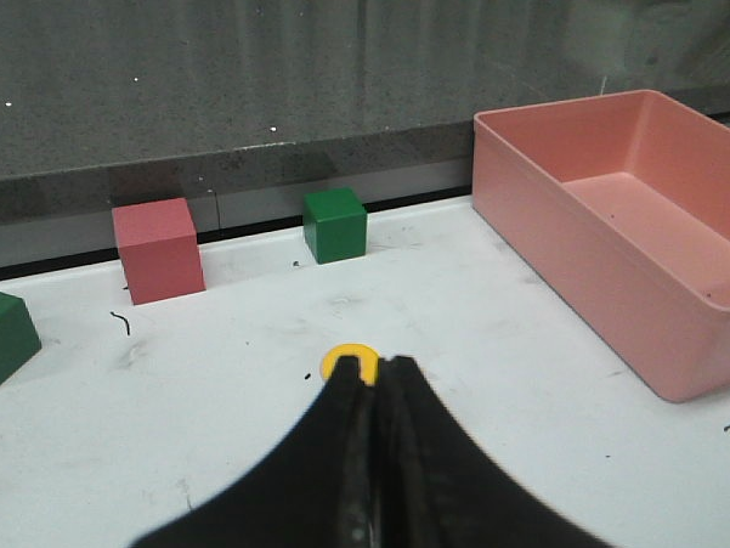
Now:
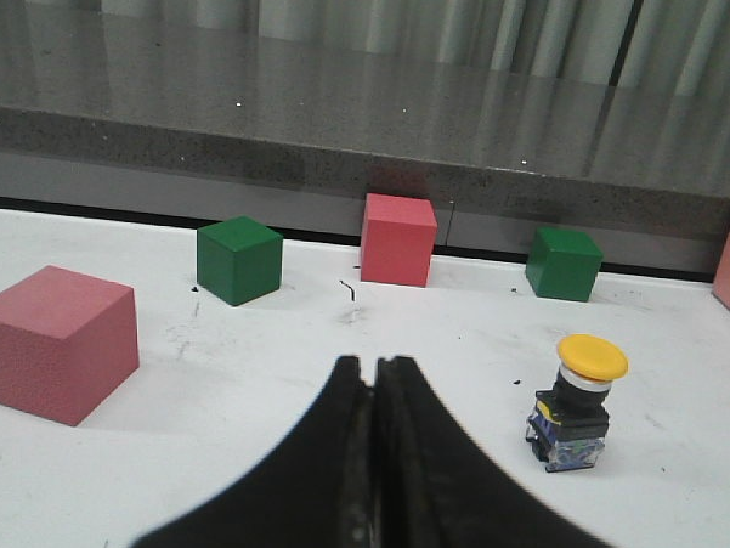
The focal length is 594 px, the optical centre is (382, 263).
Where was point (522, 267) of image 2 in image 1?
[300, 231]
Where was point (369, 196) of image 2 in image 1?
[115, 211]
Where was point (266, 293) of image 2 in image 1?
[27, 359]
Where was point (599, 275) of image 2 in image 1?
[371, 220]
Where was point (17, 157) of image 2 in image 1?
out of view
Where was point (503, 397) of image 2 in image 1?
[296, 399]
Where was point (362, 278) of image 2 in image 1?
[134, 302]
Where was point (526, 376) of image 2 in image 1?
[315, 365]
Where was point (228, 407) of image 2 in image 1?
[12, 523]
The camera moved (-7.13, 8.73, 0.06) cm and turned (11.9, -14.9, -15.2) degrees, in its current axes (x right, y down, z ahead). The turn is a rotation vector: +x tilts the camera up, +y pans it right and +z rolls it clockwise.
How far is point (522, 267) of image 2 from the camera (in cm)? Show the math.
Same point in image 1: (300, 231)
Lens distortion: small
Without the rotation = (300, 231) rotated by (-11.9, 14.9, 15.2) degrees = (449, 354)
Shift in y = 354 − 267 = 87 px
Pixels from centre = 354 − 263 = 91 px
Depth = (focal length × move down − pixels from centre × move ahead) ÷ shift = (594 × 8.73 − 91 × 0.06) ÷ 87 = (5185.62 − 5.46) ÷ 87 = 5180.16 ÷ 87 = 59.5 cm
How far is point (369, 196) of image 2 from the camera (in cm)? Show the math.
Same point in image 1: (115, 211)
Lens distortion: small
Without the rotation = (115, 211) rotated by (-11.9, 14.9, 15.2) degrees = (290, 290)
Shift in y = 290 − 196 = 94 px
Pixels from centre = 290 − 263 = 27 px
Depth = (focal length × move down − pixels from centre × move ahead) ÷ shift = (594 × 8.73 − 27 × 0.06) ÷ 94 = (5185.62 − 1.62) ÷ 94 = 5184 ÷ 94 = 55.1 cm
